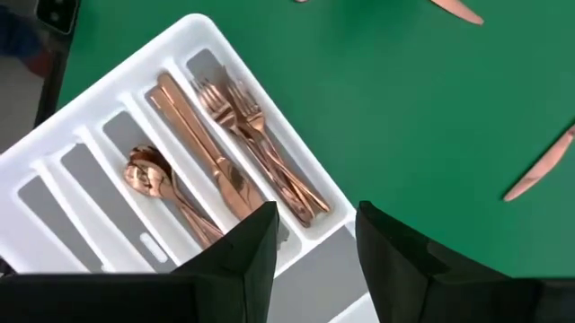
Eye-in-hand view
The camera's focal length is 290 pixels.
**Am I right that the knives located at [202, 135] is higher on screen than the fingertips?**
yes

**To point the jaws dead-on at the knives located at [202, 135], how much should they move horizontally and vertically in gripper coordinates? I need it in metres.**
left: 0.106, down: 0.028

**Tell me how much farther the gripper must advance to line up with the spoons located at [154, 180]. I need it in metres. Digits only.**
0.185

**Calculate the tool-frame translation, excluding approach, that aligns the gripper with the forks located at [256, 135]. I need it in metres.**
left: 0.046, down: 0.027

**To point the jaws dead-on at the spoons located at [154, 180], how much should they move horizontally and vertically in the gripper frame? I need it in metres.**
left: 0.154, down: 0.070

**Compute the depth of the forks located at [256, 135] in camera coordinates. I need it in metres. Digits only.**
0.315

